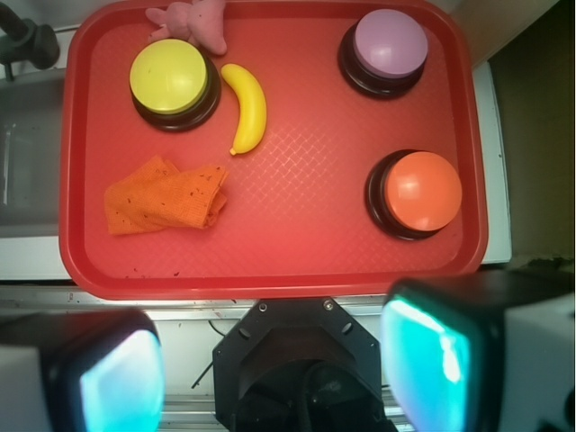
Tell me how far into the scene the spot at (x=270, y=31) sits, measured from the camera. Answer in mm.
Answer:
about 296 mm
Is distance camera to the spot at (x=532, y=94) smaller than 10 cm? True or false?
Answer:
false
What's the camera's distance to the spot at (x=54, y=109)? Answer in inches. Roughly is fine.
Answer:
about 12 in
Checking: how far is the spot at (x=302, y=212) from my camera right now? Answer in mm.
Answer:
about 289 mm
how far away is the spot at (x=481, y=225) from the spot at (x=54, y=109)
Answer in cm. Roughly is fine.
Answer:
about 45 cm
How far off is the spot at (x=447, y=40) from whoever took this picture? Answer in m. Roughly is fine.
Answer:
about 0.30 m
